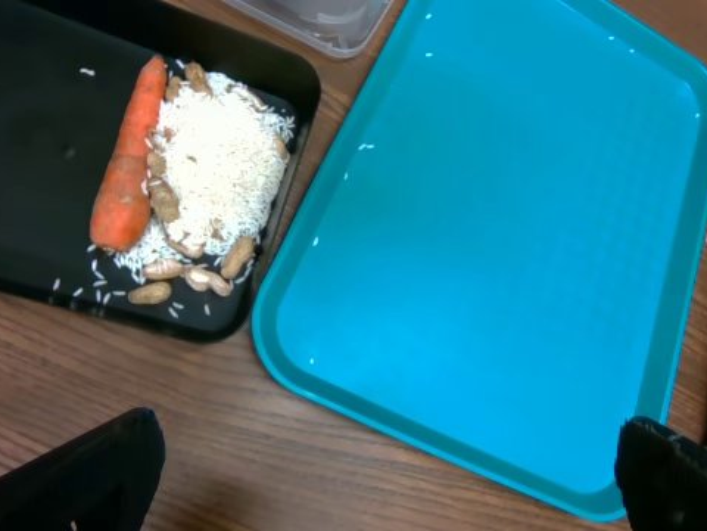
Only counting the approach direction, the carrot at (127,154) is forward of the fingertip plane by 20.1 centimetres.
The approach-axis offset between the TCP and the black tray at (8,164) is 20.1 centimetres.
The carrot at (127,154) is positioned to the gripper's left.
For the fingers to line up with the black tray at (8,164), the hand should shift 22.2 centimetres to the left.
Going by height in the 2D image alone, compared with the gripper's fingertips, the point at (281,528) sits lower.
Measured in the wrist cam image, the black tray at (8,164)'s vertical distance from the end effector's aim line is 0.5 centimetres up.
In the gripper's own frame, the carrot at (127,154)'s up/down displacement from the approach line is 1.0 centimetres up.
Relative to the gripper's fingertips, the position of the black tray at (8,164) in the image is higher.
